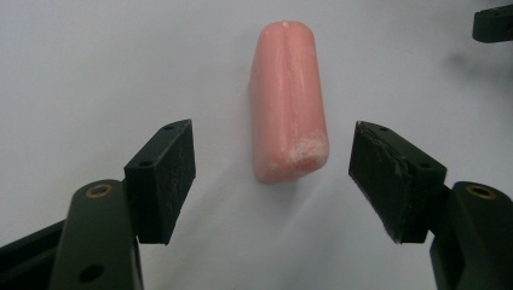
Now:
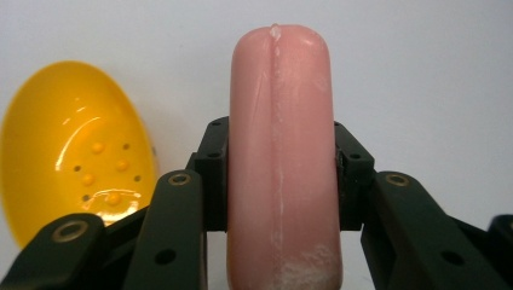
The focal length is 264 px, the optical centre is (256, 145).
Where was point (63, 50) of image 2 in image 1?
out of view
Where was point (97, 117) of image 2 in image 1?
out of view
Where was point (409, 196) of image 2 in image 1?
on the gripper
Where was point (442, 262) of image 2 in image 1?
on the gripper
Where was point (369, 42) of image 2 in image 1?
[116, 60]
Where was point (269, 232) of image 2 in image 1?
moved
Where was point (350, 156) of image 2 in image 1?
on the gripper
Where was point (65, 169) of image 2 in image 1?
out of view
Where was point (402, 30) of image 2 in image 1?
[166, 28]
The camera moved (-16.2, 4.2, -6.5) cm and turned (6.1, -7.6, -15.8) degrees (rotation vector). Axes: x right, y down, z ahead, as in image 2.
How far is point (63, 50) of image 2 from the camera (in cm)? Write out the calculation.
Match in image 1: out of view, so can't triangulate
Estimated depth ~ 21.9 cm
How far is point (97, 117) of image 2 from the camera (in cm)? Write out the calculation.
Match in image 1: out of view, so can't triangulate
Estimated depth ~ 17.2 cm
